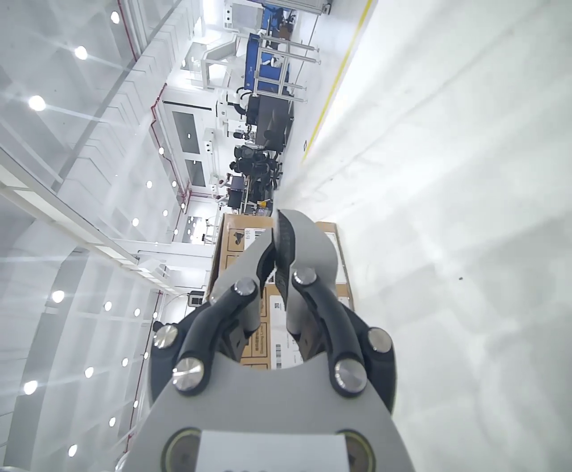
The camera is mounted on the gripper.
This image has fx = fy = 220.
From where the picture was taken, the spot at pixel (x=375, y=150) is about 22.3 cm away.
When the spot at pixel (x=359, y=258) and the spot at pixel (x=479, y=48) are compared by distance to the camera, the closer is the spot at pixel (x=479, y=48).
Of the spot at pixel (x=485, y=278) and the spot at pixel (x=203, y=344), nearest the camera position is the spot at pixel (x=203, y=344).
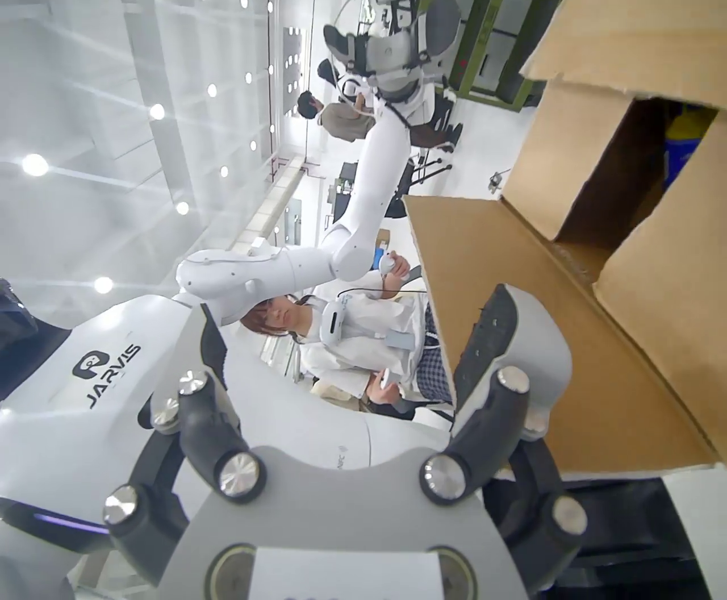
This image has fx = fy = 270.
From where the picture was taken, the spot at pixel (x=534, y=356) is about 7.4 cm away.
When the spot at pixel (x=263, y=179) and the spot at pixel (x=384, y=399) are compared by distance to the camera, the closer is the spot at pixel (x=384, y=399).
Of the spot at pixel (x=391, y=46) and the spot at pixel (x=475, y=162), nearest the camera position is the spot at pixel (x=391, y=46).
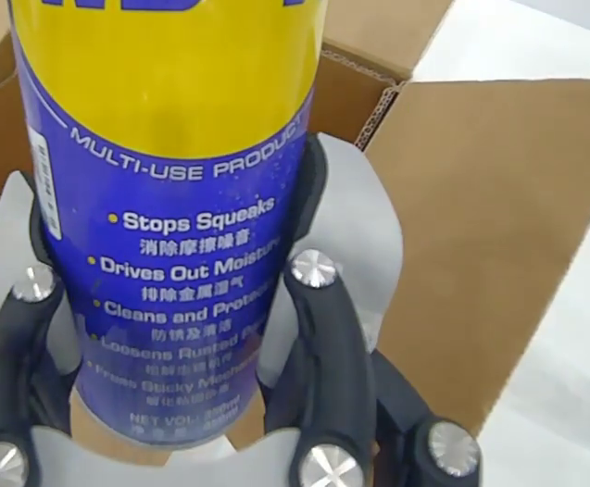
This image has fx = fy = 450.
From where the picture was taken, the spot at pixel (x=115, y=408) is about 11.4 cm away.
When the spot at pixel (x=381, y=86) and the spot at pixel (x=169, y=58) are compared by distance to the camera, the closer is the spot at pixel (x=169, y=58).
Of the spot at pixel (x=523, y=410) and the spot at pixel (x=389, y=393), nearest the camera position is the spot at pixel (x=389, y=393).
